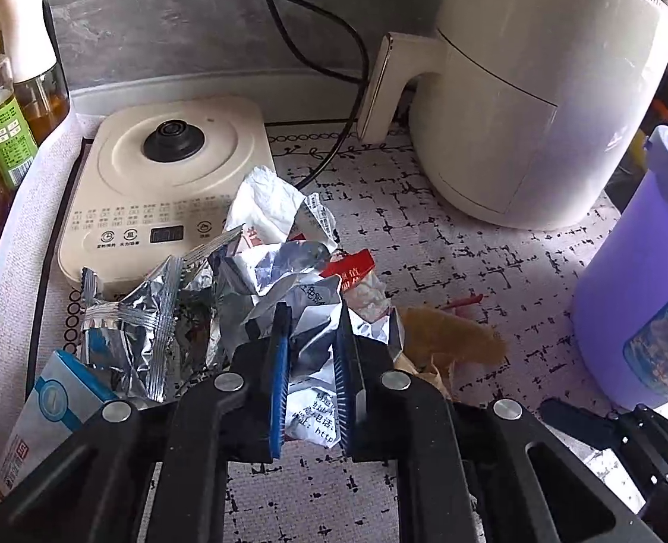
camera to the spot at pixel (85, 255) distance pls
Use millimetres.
It's 206 millimetres away.
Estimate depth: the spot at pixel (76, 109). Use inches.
I'd say 11.6 inches.
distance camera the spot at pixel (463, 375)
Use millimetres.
I'd estimate 230 millimetres.
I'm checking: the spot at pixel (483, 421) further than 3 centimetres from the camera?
yes
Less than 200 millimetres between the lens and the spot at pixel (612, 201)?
no
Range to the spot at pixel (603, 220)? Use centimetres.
About 36.1 centimetres from the camera.
